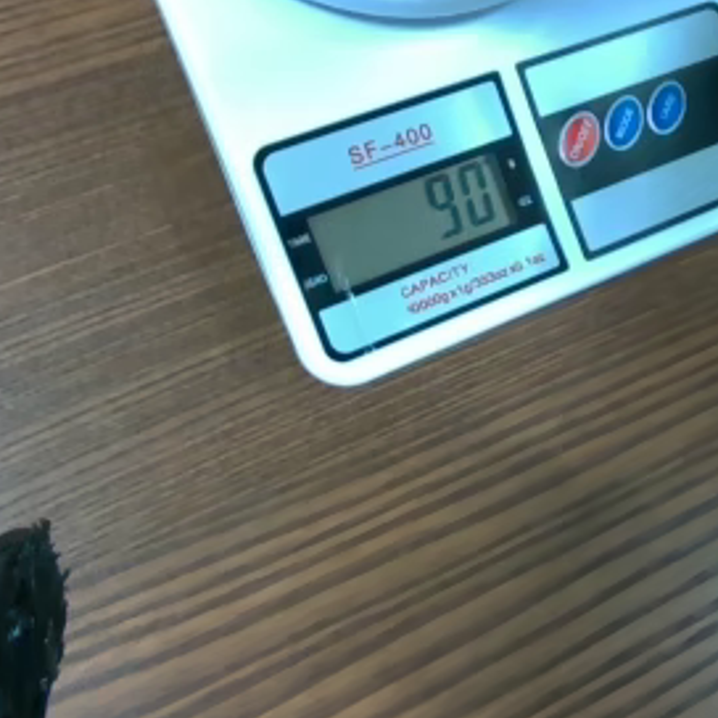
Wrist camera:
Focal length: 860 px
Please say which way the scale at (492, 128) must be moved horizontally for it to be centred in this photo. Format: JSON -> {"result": "left"}
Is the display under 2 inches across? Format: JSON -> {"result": true}
